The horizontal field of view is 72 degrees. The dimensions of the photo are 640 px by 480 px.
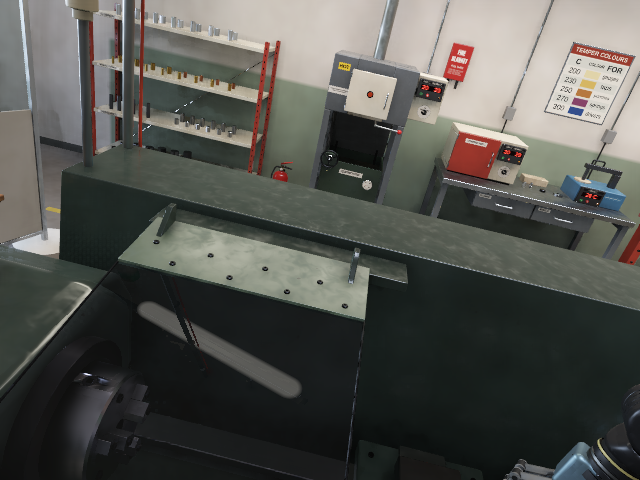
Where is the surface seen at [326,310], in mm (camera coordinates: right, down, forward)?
(12, 128, 799)

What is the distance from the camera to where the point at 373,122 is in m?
3.996

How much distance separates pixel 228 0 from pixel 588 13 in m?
3.001

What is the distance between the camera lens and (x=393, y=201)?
4.471 meters

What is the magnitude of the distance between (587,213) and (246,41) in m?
3.237

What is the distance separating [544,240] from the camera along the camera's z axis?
4.443 meters

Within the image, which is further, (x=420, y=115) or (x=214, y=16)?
(x=214, y=16)

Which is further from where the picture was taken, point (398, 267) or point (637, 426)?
point (398, 267)

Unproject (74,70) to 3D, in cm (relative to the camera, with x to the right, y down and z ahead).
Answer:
(-239.7, -165.5, 431.5)

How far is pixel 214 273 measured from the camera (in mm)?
825

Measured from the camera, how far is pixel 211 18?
3955mm

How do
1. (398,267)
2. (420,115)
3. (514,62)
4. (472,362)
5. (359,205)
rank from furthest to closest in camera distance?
1. (514,62)
2. (420,115)
3. (359,205)
4. (472,362)
5. (398,267)

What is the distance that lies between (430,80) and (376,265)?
9.129 ft

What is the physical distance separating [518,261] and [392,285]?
1.234ft

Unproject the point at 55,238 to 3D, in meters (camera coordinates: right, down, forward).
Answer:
(-1.896, -0.011, 3.167)

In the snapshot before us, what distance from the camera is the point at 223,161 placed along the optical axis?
178.00 inches

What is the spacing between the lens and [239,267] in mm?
853

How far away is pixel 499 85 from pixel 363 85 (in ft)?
4.478

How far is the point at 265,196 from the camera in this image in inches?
45.17

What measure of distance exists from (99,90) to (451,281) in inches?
175.29

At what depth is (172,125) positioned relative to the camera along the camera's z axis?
3980mm

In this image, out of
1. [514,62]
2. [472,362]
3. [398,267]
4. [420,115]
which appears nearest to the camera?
[398,267]

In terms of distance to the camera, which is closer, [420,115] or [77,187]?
[77,187]
